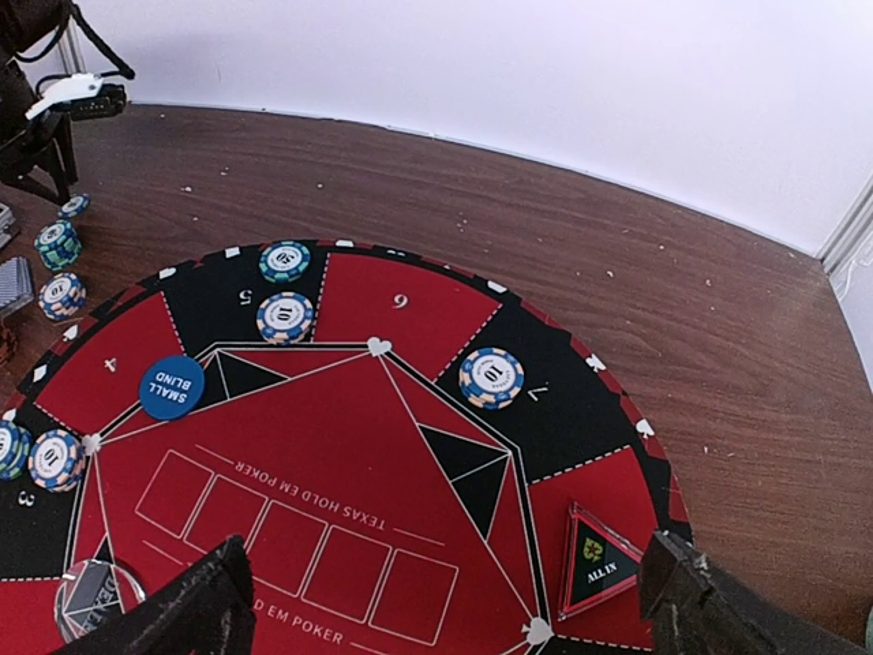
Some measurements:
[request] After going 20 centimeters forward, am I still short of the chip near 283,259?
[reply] Yes.
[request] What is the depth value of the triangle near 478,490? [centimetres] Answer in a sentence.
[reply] The depth is 25.3 centimeters.
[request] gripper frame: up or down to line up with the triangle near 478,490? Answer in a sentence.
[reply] Move down.
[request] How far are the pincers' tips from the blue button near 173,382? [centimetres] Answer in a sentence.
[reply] That's about 25.0 centimeters.
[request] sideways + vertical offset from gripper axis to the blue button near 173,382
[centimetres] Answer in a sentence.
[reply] It's 17.9 centimeters left and 5.5 centimeters down.
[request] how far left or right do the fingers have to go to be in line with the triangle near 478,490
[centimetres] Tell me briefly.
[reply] Probably 1.8 centimeters right.
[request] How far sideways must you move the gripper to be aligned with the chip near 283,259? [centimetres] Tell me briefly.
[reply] About 12.6 centimeters left, I think.
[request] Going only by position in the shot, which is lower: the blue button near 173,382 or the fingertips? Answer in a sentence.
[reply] In the shot, the fingertips appear lower than the blue button near 173,382.
